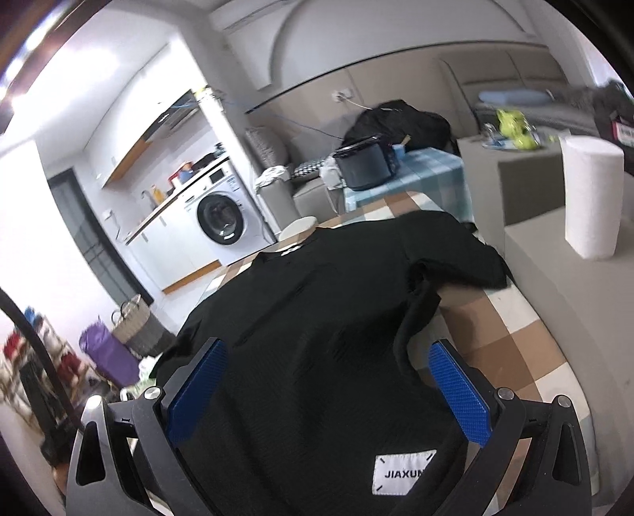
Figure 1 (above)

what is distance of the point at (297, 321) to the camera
around 368mm
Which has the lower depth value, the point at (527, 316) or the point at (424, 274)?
the point at (527, 316)
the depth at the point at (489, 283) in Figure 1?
around 261mm
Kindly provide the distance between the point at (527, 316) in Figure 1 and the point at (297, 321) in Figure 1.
around 319mm
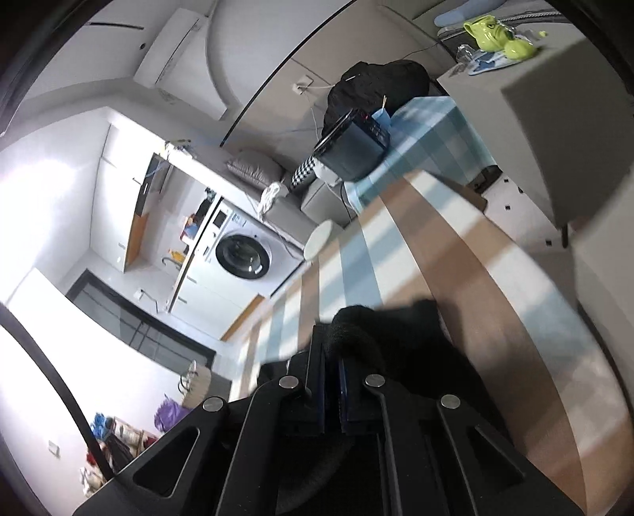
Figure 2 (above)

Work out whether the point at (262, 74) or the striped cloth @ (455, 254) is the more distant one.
the point at (262, 74)
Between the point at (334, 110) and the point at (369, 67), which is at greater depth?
the point at (334, 110)
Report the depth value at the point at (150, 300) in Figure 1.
around 2405mm
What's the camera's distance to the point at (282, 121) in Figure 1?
around 2021mm
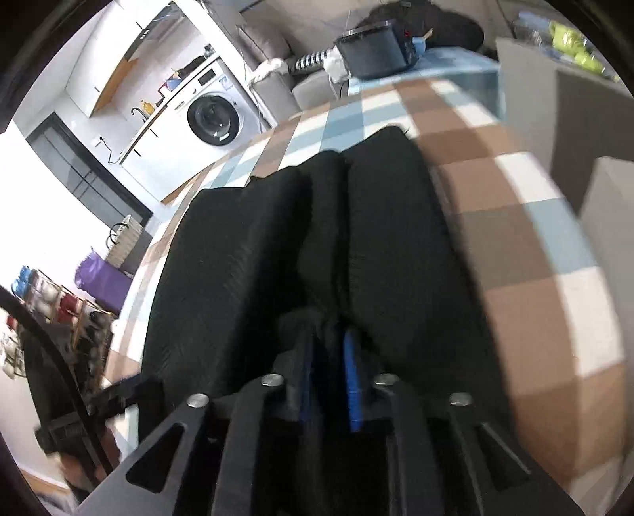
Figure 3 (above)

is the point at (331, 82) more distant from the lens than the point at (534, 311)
yes
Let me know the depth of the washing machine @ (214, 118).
around 1514mm
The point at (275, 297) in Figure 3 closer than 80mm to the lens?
no
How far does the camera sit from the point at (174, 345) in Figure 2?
around 2434mm
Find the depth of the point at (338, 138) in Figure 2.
around 785mm
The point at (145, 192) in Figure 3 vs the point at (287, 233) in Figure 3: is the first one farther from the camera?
yes
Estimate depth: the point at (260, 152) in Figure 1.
around 1805mm
